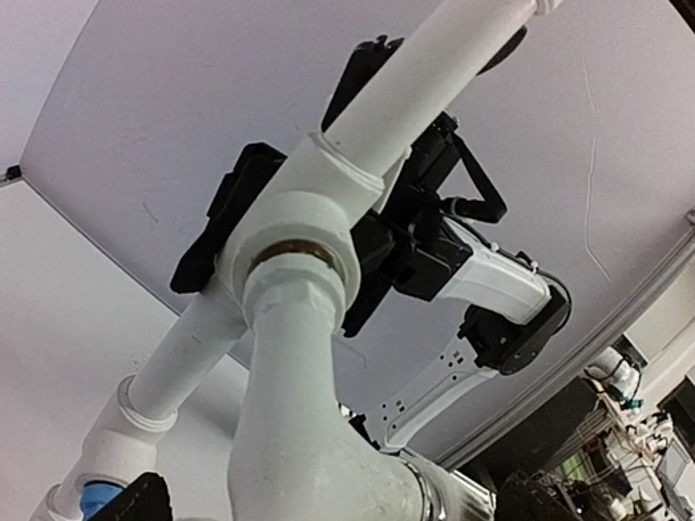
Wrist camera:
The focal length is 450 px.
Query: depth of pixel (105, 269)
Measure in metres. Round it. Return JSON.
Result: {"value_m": 0.71}
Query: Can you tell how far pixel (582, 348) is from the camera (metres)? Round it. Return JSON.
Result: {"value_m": 0.74}
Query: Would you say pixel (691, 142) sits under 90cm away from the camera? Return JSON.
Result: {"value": true}
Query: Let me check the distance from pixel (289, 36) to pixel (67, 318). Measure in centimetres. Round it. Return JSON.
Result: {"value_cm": 53}
